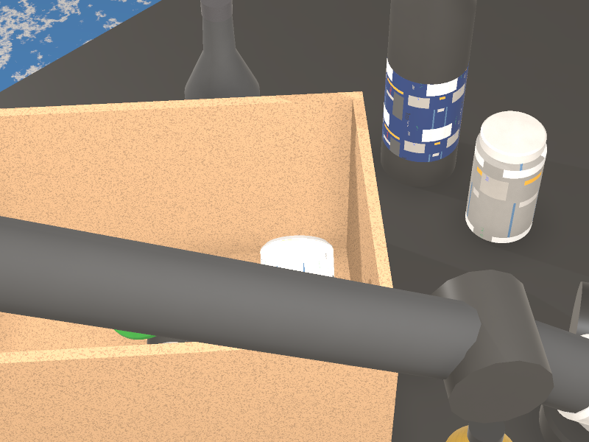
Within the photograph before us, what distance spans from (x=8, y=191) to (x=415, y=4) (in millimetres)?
452

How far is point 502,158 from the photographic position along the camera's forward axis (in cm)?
123.9

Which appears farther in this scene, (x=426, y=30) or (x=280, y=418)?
(x=426, y=30)

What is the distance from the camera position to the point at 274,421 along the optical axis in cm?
104.5

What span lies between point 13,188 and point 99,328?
167 mm

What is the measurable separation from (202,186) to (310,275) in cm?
60.0

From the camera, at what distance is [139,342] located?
124.1cm

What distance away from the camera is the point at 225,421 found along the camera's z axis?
3.411 ft

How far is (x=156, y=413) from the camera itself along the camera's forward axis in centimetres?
102.4

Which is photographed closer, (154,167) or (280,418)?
(280,418)

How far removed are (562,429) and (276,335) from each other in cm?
57.8

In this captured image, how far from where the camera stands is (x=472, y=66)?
1534 mm

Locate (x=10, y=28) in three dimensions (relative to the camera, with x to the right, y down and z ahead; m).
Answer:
(-0.697, -0.473, 2.980)

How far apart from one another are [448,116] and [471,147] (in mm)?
125

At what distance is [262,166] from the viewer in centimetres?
122.5

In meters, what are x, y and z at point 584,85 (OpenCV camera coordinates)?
(0.361, -0.168, 1.508)

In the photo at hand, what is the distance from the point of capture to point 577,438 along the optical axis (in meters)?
1.124

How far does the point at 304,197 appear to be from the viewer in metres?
1.263

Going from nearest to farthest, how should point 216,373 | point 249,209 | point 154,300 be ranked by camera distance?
point 154,300 → point 216,373 → point 249,209

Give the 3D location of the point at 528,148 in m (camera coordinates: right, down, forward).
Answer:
(0.238, -0.074, 1.237)

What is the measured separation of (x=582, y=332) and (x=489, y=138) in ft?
0.927

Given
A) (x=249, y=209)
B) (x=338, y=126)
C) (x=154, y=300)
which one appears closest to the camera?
(x=154, y=300)
